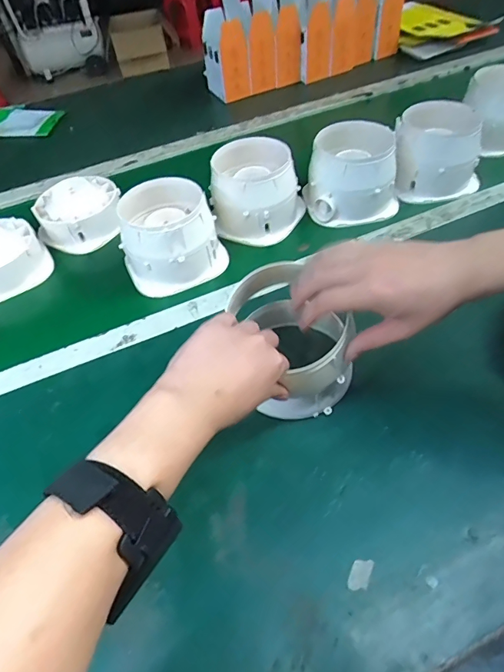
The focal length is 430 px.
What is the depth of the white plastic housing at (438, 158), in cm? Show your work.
Edge pixels: (438, 100), (438, 201)
True span ≈ 16.0 cm
Span in pixels = 201 − 100 = 101 px
Depth = focal length × true span / span in pixels = 430 × 16.0 / 101 = 68.1 cm
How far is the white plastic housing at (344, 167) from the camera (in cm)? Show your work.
Edge pixels: (350, 120), (350, 226)
True span ≈ 16.4 cm
Span in pixels = 226 − 120 = 106 px
Depth = focal length × true span / span in pixels = 430 × 16.4 / 106 = 66.5 cm
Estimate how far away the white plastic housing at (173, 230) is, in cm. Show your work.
Edge pixels: (145, 181), (187, 290)
True span ≈ 16.1 cm
Span in pixels = √((187 − 145)² + (290 − 181)²) = 117 px
Depth = focal length × true span / span in pixels = 430 × 16.1 / 117 = 59.2 cm
